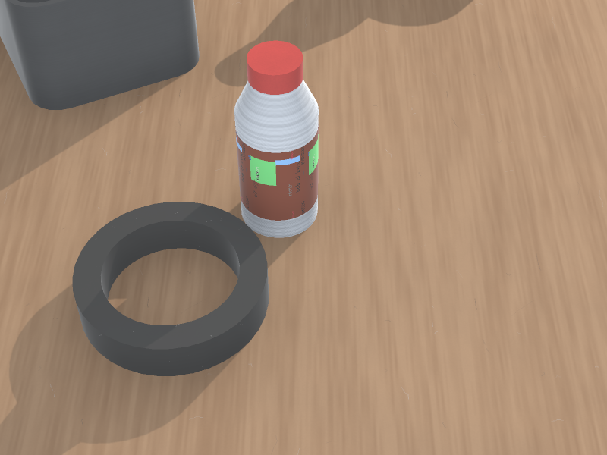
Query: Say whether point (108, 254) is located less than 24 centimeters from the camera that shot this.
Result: no
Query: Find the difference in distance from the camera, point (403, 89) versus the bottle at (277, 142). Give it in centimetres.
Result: 15.1
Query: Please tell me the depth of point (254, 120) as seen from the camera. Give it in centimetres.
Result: 53.9
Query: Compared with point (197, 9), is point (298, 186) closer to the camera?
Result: yes
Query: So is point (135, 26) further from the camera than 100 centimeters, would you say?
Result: no
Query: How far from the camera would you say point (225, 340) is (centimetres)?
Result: 52.5
